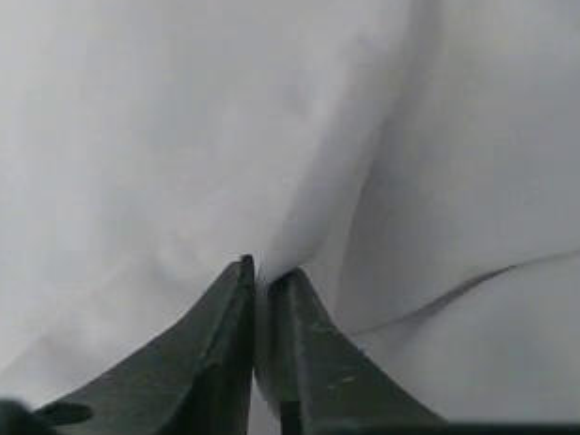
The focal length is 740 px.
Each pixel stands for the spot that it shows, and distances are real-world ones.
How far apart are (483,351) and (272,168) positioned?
0.203ft

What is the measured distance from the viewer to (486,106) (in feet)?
0.52

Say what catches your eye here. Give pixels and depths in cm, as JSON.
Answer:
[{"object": "white t-shirt", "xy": [168, 78], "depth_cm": 17.4}]

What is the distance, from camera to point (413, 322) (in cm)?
16.4

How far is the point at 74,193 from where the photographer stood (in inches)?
7.00

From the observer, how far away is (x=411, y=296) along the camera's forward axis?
0.16 metres

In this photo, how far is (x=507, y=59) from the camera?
0.516 feet

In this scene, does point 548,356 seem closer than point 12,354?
Yes

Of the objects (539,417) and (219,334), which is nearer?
(219,334)

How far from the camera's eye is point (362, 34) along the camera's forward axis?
0.540 feet

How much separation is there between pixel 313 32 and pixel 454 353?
78mm

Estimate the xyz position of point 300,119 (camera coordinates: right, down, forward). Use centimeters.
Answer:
(0.2, -2.3, 17.0)

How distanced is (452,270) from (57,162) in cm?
9.7

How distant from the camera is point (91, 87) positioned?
176 millimetres

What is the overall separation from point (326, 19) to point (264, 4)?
0.050ft

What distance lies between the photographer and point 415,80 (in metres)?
0.16

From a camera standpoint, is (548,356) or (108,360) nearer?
(548,356)

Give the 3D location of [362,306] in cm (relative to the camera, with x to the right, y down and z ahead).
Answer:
(1.6, 2.0, 16.5)
